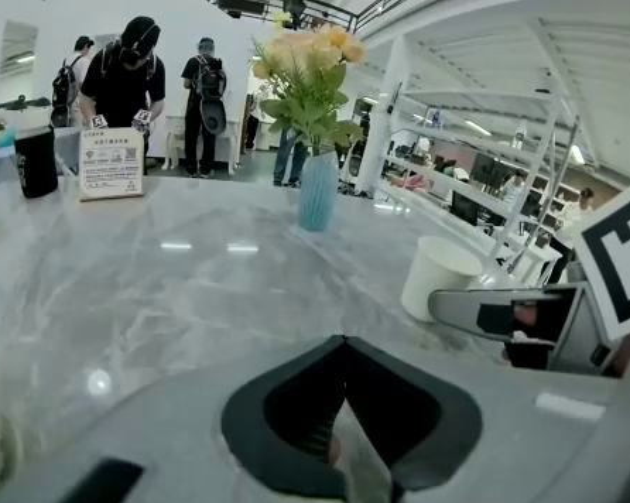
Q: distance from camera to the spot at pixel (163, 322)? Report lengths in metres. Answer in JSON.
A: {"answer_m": 0.158}
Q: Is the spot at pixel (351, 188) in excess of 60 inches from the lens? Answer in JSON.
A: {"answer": true}
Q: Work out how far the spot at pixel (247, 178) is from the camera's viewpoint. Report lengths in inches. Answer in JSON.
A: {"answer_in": 112.8}
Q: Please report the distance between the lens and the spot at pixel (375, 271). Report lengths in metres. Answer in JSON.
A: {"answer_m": 0.273}
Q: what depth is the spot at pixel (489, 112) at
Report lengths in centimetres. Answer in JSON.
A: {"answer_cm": 142.2}
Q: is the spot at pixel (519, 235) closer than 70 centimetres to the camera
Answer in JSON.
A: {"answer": false}
